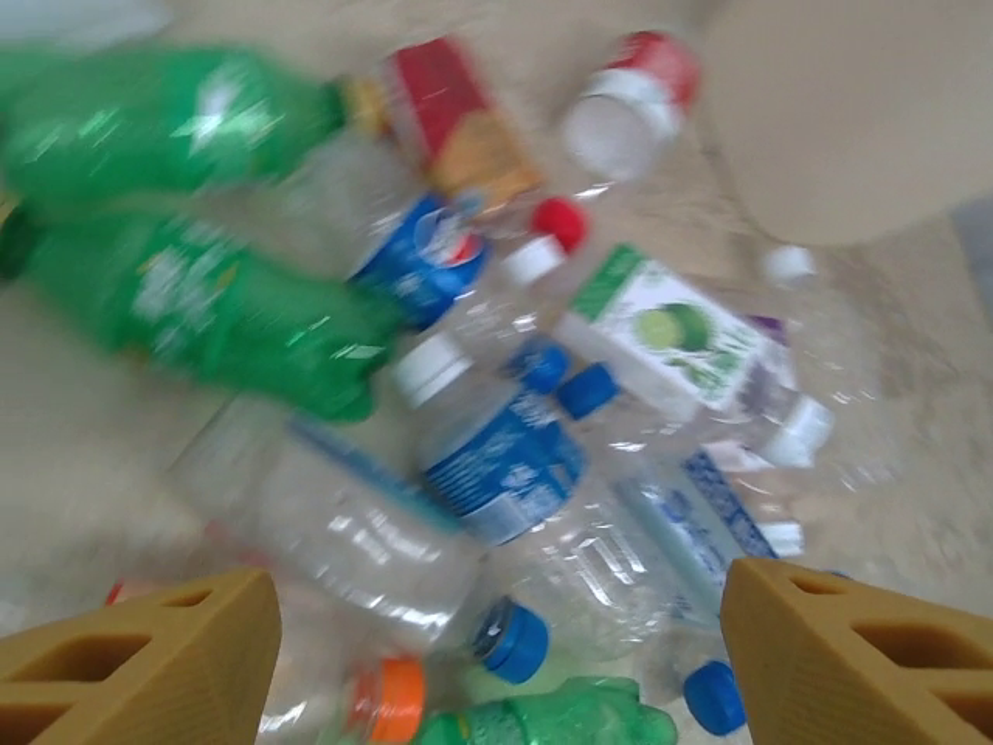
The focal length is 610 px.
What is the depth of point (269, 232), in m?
0.296
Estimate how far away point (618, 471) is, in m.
0.297
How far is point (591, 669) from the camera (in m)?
0.304
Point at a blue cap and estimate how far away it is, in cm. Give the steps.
Pixel: (515, 638)
Edges: (495, 674), (531, 611)
Apparent size = √((531 − 495)² + (674 − 611)²) = 73 px
Real size ≈ 2.9 cm
Depth = focal length × real size ÷ apparent size = 610 × 2.9 ÷ 73 = 24.2 cm
